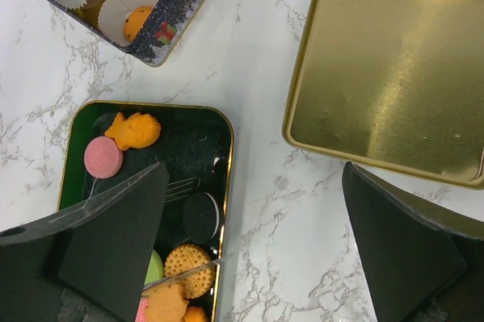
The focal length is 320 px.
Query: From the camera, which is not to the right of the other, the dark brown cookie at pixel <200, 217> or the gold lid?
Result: the dark brown cookie
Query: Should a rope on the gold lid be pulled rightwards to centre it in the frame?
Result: no
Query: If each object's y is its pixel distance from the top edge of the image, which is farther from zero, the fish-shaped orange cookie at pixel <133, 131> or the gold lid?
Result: the fish-shaped orange cookie
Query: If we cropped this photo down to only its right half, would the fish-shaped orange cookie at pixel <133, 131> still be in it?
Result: no
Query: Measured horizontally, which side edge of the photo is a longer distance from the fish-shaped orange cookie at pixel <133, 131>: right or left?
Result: right
